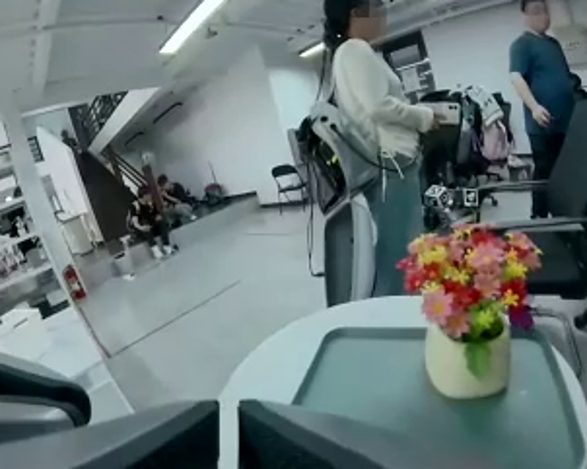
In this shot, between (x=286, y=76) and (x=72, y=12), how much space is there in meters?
3.35

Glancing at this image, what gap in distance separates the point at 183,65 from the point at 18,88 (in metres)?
2.31

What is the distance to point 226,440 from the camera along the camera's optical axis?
1.059 feet

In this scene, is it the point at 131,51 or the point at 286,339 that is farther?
the point at 131,51

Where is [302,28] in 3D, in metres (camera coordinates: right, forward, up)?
(0.261, 4.217, 3.232)

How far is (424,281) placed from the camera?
1.010 ft

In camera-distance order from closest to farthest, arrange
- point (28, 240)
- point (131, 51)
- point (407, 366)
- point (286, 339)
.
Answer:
point (407, 366) < point (286, 339) < point (28, 240) < point (131, 51)

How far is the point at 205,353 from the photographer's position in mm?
1667

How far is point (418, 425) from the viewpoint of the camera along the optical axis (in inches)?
11.90

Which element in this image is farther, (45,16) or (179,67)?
(179,67)

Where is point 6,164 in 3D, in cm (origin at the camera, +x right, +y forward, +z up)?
(-298.6, 217.5, 83.2)

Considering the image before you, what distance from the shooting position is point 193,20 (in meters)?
2.33

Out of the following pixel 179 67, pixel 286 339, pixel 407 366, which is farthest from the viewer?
pixel 179 67

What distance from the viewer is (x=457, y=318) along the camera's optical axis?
10.37 inches

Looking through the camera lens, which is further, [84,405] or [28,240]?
[28,240]

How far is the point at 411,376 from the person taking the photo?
1.246ft

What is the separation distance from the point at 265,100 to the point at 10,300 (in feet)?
14.55

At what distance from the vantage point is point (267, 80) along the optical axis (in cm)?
428.2

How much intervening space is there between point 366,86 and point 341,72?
0.363 ft

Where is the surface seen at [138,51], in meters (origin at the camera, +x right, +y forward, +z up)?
(-1.813, 3.038, 2.355)

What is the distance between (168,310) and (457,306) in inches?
94.46

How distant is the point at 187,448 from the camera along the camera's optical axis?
68 mm

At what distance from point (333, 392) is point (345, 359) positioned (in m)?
0.07
